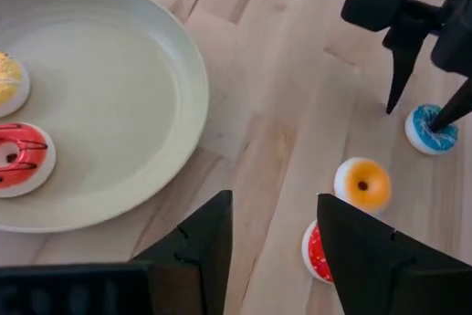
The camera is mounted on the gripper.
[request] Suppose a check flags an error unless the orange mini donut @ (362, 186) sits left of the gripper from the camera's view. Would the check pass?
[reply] No.
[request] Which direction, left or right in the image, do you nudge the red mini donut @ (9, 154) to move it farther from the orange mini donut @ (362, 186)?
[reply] Left.
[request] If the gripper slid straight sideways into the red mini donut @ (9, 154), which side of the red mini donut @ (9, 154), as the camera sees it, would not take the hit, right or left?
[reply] Left.
